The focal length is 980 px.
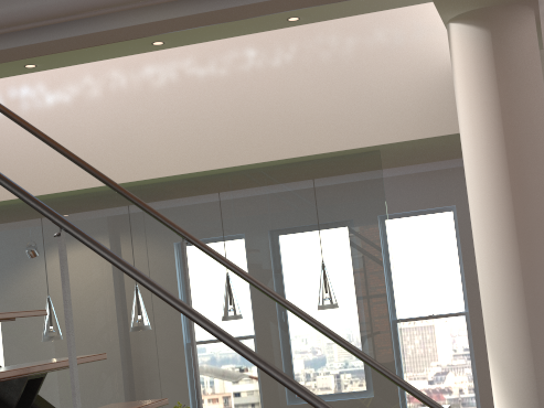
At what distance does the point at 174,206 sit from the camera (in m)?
4.80

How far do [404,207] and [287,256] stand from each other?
15.2 ft

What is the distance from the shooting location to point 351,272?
14.8 ft

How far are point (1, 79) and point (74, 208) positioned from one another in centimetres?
72

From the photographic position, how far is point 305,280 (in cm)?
458

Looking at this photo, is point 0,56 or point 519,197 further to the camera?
point 519,197

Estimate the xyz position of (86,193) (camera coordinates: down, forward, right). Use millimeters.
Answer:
(-51, 4939, -913)

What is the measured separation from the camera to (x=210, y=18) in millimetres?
2248

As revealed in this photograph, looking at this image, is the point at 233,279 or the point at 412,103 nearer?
the point at 412,103

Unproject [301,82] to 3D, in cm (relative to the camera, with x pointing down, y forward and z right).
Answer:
(-56, 449, 14)

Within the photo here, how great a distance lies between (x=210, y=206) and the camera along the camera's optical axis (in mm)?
4745

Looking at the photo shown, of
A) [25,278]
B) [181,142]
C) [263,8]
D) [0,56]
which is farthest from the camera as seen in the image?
[25,278]

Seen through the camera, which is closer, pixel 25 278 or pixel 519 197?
pixel 519 197

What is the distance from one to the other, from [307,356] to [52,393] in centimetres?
132

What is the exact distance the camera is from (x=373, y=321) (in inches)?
176

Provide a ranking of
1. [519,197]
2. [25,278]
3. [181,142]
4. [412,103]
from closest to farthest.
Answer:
[519,197] → [412,103] → [181,142] → [25,278]

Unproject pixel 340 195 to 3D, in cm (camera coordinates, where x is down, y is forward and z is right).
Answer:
(-4, 456, 32)

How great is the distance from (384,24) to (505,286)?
153 centimetres

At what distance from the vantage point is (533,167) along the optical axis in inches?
133

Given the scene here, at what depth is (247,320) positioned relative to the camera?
15.3ft

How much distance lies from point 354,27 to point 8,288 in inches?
85.6

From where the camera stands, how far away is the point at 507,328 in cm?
337

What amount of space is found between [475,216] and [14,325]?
258 centimetres
